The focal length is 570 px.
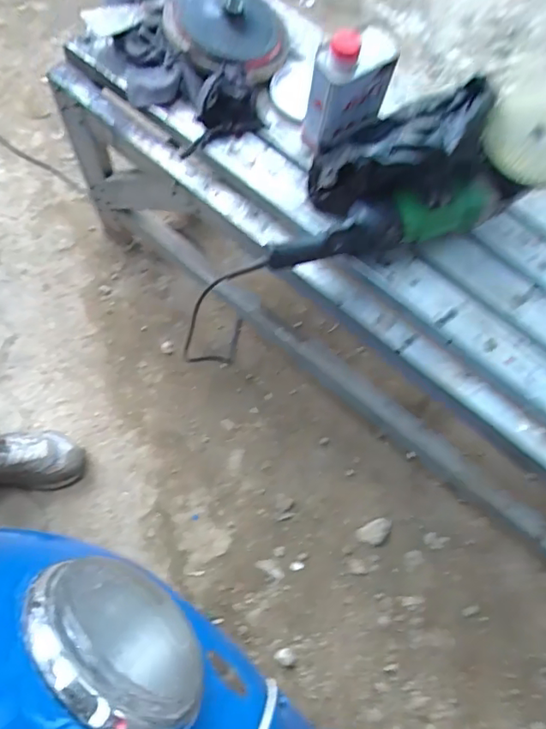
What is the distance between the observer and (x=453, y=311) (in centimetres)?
81.1

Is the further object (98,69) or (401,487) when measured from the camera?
(401,487)

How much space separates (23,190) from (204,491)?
82.8 centimetres

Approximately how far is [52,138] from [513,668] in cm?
160.4

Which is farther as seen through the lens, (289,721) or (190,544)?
(190,544)

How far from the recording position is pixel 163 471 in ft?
4.005

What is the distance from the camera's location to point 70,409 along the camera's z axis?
1221 millimetres

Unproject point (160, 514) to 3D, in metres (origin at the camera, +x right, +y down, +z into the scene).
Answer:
(-0.233, 0.309, 1.195)

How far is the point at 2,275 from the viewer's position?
127.5 cm

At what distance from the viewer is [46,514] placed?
112.5cm

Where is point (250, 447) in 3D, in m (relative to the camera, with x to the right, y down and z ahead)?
(-0.049, 0.181, 1.255)

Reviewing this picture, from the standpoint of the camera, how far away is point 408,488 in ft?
4.094

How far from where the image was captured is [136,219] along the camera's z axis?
3.905ft

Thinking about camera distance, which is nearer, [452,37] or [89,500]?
[89,500]

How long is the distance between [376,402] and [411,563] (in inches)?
14.64

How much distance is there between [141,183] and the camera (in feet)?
3.297

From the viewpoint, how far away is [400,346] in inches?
32.57

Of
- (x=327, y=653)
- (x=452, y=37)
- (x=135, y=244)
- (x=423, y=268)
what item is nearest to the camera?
(x=423, y=268)

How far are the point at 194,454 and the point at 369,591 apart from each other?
1.525ft

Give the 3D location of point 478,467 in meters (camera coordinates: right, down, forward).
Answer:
(0.443, 0.221, 1.219)

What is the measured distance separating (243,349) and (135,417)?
0.926 ft

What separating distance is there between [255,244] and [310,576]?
71.8 cm

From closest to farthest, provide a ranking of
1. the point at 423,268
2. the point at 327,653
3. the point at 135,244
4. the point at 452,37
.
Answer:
the point at 423,268, the point at 327,653, the point at 135,244, the point at 452,37
